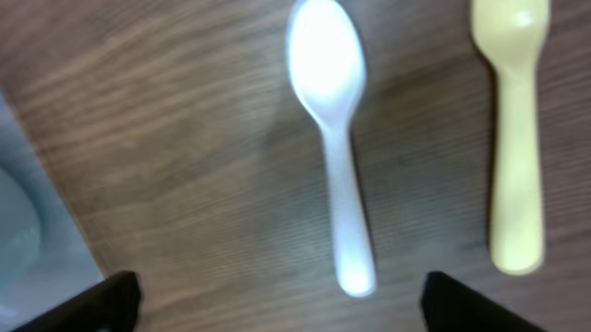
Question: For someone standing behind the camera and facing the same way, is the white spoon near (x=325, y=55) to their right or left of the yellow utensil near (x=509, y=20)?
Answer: left

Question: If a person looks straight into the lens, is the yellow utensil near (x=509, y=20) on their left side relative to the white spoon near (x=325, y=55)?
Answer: yes

